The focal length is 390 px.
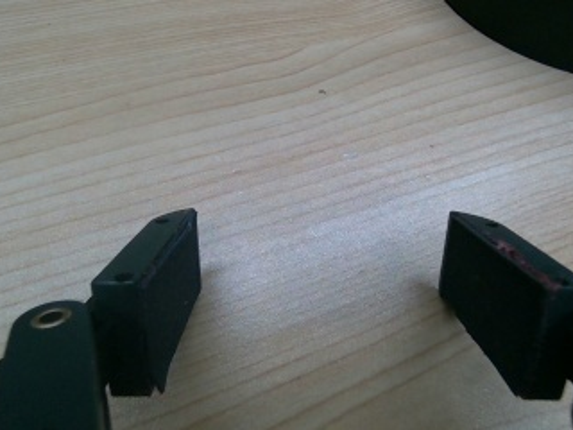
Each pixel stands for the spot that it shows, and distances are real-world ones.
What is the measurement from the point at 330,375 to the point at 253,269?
0.115ft

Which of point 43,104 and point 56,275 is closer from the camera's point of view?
point 56,275

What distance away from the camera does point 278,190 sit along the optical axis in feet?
0.41

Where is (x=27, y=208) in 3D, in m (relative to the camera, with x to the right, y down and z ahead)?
(-0.080, -0.002, 0.119)

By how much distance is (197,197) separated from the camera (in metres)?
0.12

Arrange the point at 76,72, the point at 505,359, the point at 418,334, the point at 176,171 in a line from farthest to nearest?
the point at 76,72 > the point at 176,171 > the point at 418,334 > the point at 505,359

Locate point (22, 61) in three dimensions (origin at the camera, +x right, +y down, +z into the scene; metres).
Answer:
(-0.103, -0.059, 0.149)

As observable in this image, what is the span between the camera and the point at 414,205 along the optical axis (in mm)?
124

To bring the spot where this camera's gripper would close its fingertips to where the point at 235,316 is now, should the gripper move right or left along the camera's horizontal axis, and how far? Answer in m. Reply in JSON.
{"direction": "left", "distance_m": 0.023}

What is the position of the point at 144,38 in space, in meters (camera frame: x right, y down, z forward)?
(-0.058, -0.072, 0.158)

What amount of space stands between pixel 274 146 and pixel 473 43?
10.0 cm

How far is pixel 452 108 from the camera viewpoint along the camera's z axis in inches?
5.69

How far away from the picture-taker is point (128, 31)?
0.523 ft

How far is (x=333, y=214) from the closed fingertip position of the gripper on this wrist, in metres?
0.01

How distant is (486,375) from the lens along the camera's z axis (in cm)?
10.0

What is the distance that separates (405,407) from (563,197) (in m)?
0.09

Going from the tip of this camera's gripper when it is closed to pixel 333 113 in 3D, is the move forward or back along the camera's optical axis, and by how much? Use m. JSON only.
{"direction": "forward", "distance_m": 0.028}

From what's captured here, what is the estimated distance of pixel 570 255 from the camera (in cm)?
11.7

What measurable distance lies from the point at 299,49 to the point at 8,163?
11.4 cm

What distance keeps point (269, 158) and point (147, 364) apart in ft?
0.26

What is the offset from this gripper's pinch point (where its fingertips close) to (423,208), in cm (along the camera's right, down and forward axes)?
(3.4, -1.0, 1.0)

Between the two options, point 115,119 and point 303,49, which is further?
point 303,49

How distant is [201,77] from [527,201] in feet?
0.40

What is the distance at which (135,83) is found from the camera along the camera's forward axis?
14.6 cm

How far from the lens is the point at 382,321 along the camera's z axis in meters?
0.11

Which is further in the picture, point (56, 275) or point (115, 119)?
point (115, 119)

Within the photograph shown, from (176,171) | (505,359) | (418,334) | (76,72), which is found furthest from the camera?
(76,72)
